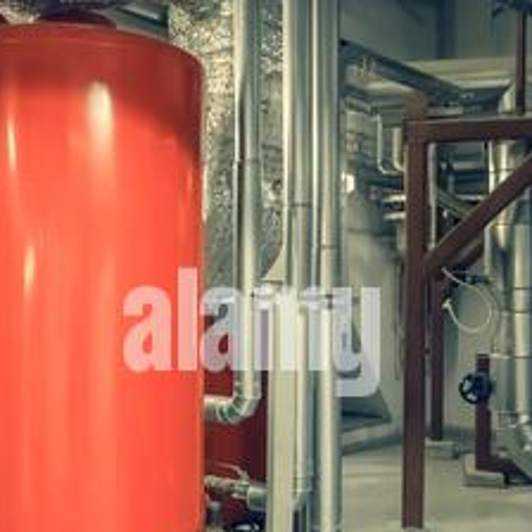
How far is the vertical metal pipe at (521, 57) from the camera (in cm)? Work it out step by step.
Edges: (522, 11), (519, 114)
Actual span ~ 38.8 cm
Span in pixels = sqrt((522 - 519)**2 + (114 - 11)**2) = 103 px
Focal length ~ 880 px
Distance = focal length * actual span / span in pixels = 880 * 38.8 / 103 = 331.5 cm
